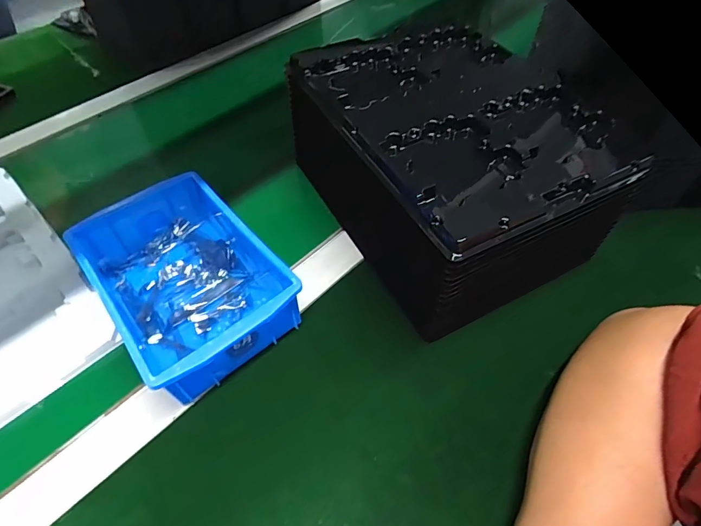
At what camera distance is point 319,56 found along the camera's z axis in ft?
1.389

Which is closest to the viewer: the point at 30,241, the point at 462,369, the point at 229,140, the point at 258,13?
the point at 462,369

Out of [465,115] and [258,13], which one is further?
[258,13]

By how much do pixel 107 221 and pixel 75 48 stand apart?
52.2cm

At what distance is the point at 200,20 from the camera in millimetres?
695

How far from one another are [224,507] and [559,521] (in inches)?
8.82

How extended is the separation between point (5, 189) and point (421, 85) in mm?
491

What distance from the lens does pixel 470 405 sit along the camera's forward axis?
1.123 ft

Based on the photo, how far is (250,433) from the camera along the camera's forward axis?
1.135ft

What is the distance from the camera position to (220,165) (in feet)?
1.812

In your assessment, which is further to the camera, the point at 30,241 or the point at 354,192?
the point at 30,241

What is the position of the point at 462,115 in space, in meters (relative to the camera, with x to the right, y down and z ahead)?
(0.096, -0.126, 0.362)

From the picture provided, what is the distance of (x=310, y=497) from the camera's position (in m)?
0.306

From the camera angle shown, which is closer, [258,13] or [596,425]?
[596,425]

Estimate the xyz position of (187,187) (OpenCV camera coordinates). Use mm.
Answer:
(-169, -78, 437)

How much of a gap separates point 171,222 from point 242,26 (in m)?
0.487

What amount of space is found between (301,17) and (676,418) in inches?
32.76

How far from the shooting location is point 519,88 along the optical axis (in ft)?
1.269

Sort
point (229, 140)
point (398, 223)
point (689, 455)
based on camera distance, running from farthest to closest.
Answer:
point (229, 140) → point (398, 223) → point (689, 455)

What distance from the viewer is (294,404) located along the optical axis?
0.358 meters

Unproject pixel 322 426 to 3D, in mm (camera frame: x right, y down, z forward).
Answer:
(-23, 133, 344)

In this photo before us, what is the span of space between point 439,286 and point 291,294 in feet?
0.377

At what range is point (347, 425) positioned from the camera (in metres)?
0.346
